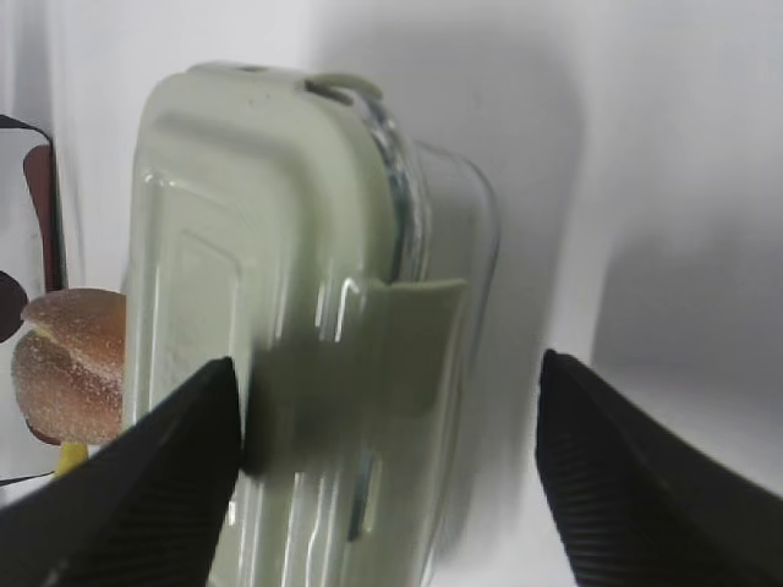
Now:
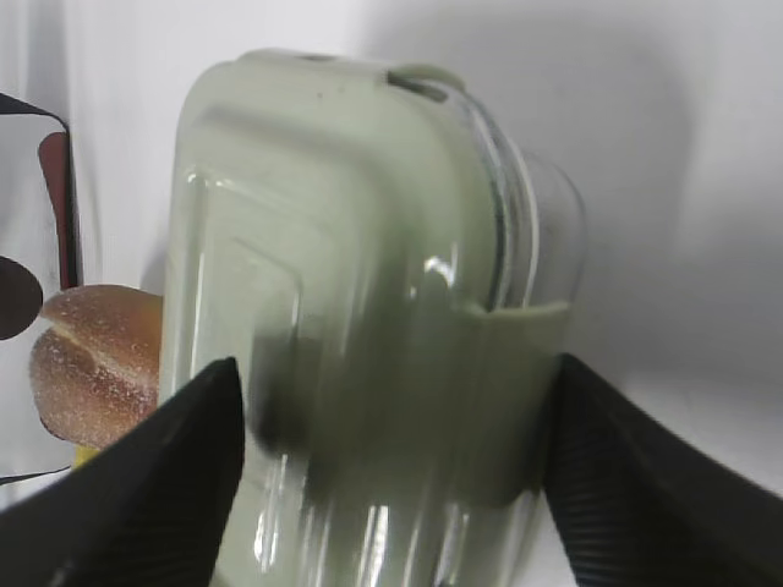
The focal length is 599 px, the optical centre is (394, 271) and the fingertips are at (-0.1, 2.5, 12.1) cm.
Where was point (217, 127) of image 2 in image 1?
[169, 133]
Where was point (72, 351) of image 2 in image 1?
[51, 349]
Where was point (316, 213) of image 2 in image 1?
[248, 206]
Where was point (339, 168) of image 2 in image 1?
[265, 165]
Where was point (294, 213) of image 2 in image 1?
[231, 207]
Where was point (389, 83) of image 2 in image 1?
[307, 90]
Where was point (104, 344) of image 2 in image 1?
[80, 341]
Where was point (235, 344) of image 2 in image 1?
[187, 330]
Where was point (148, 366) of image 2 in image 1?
[122, 361]
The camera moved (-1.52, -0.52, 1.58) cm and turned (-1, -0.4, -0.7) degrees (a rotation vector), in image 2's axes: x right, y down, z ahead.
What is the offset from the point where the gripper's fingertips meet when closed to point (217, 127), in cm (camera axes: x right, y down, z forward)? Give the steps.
Match in image 1: (169, 133)
Lens distortion: small
Corrected for the turn = (169, 133) rotated by (1, 0.4, 0.7) degrees = (175, 120)
Parallax in x = 175 - 217 = -42 px
Pixels from centre = 175 - 394 = -219 px
Depth = (focal length · move right - pixels from centre · move ahead) / parallax = (599 · (-1.52) - (-219) · 1.58) / (-42) = (-910.48 - (-346.02)) / (-42) = -564.46 / (-42) = 13.4 cm
Right of the camera = (x - centre x) · depth / focal length = (217 - 394) · 13.4 / 599 = -4.0 cm
Down from the camera = (y - centre y) · depth / focal length = (127 - 271) · 13.4 / 599 = -3.2 cm
Offset = (right, down, depth) - fingertips = (-4.0, -3.2, 13.4) - (-0.1, 2.5, 12.1) = (-3.9, -5.7, 1.3) cm
Would closing now pinch that exact spot? no
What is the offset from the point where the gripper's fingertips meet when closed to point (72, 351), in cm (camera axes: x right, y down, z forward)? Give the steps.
Match in image 1: (51, 349)
Lens distortion: small
Corrected for the turn = (51, 349) rotated by (1, 0.4, 0.7) degrees = (56, 334)
Parallax in y = 334 - 351 = -17 px
Pixels from centre = 334 - 271 = 63 px
Depth = (focal length · move down - pixels from centre · move ahead) / parallax = (599 · (-0.52) - 63 · 1.58) / (-17) = (-311.48 - 99.54) / (-17) = -411.02 / (-17) = 24.2 cm
Right of the camera ≈ -12.9 cm
Down from the camera ≈ 3.2 cm
Offset = (right, down, depth) - fingertips = (-12.9, 3.2, 24.2) - (-0.1, 2.5, 12.1) = (-12.8, 0.7, 12.1) cm
Would closing now pinch that exact spot? no
